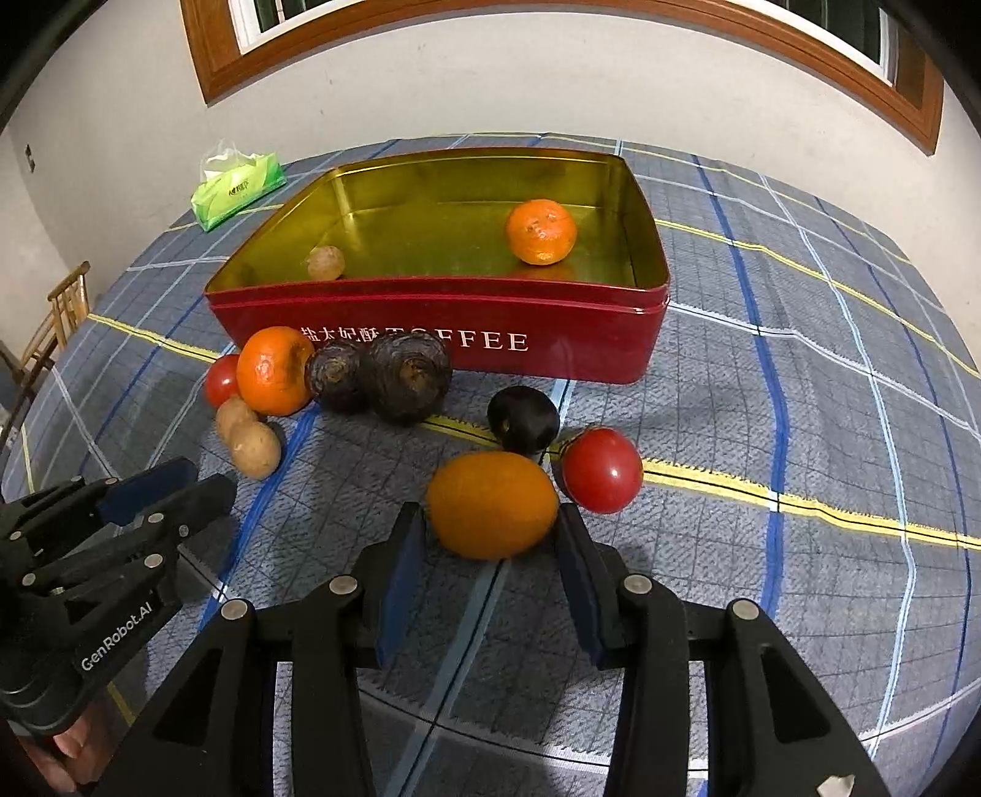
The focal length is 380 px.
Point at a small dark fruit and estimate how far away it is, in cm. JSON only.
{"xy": [523, 419], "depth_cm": 13.2}
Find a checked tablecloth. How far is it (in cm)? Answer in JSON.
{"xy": [797, 430], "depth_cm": 13.6}
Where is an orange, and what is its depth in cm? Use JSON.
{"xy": [492, 504], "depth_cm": 10.5}
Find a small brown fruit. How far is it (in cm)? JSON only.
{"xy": [325, 262], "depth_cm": 20.8}
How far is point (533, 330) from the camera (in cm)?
14.5
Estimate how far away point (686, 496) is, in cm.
12.8
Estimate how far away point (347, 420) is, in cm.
16.0
